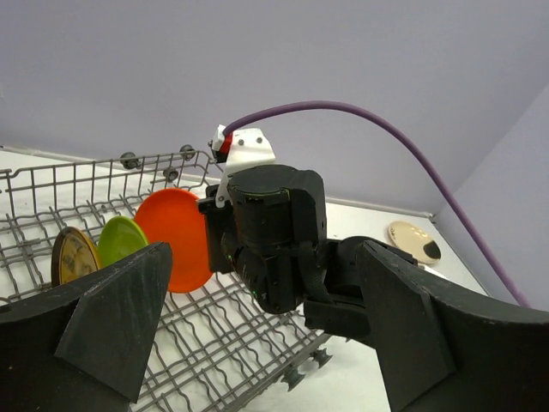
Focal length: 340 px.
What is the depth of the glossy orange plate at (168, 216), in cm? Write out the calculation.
True size ≈ 14.6 cm
Edge pixels: (157, 192), (203, 284)
Size in pixels = √((203 - 157)² + (284 - 192)²) = 103 px
Distance from the camera = focal length × true size / size in pixels = 340 × 14.6 / 103 = 48.2 cm
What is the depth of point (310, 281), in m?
0.258
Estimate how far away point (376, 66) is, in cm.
69.6
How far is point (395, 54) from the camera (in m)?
0.688
